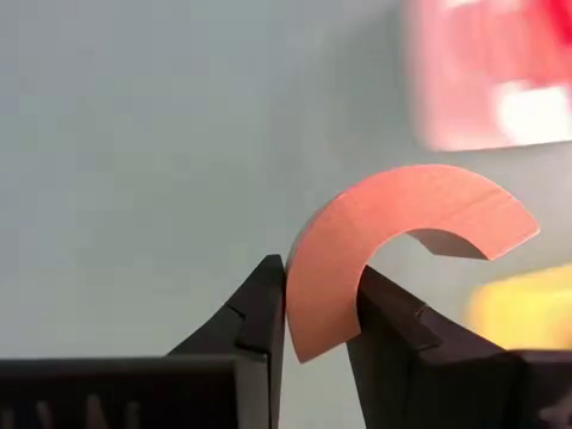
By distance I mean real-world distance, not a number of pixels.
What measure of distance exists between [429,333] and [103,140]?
202 mm

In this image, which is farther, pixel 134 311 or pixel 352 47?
pixel 352 47

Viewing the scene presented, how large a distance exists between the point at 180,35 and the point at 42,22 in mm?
72

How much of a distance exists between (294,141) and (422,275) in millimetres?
128

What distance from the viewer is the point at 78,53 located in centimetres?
20.7

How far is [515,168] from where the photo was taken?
28.8 cm

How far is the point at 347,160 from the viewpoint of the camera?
251 mm

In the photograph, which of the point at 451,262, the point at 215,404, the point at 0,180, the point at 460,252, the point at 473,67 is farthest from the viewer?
the point at 451,262

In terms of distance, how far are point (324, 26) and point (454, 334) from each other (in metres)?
0.228

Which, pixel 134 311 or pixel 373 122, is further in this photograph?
pixel 373 122

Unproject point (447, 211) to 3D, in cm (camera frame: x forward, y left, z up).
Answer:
(8.5, -3.5, 0.1)

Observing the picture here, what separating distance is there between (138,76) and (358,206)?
0.181 metres

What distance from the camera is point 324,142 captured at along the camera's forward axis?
24.7 centimetres

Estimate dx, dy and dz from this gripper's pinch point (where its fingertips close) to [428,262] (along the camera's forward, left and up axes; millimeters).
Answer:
(160, -89, -16)

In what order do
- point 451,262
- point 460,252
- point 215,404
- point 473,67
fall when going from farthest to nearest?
1. point 451,262
2. point 473,67
3. point 460,252
4. point 215,404

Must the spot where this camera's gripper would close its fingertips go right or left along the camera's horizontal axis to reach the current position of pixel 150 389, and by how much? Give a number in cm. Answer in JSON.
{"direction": "left", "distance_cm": 2.1}

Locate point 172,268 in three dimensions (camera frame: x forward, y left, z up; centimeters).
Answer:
(22.3, 6.6, -3.1)

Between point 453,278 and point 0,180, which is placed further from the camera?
point 453,278

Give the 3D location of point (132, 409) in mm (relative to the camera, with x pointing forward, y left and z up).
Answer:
(34, 14, -17)

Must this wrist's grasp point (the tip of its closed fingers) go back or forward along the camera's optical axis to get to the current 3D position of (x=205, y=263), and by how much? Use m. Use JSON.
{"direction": "forward", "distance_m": 0.119}

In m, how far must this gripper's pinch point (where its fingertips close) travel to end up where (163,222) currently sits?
0.138

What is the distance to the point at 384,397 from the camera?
0.073 meters

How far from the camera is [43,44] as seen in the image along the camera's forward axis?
20.2 cm

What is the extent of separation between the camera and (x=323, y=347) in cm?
8.5

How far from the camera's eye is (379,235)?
0.085m

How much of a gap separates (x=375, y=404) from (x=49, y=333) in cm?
19.6

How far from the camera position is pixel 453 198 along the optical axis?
85mm
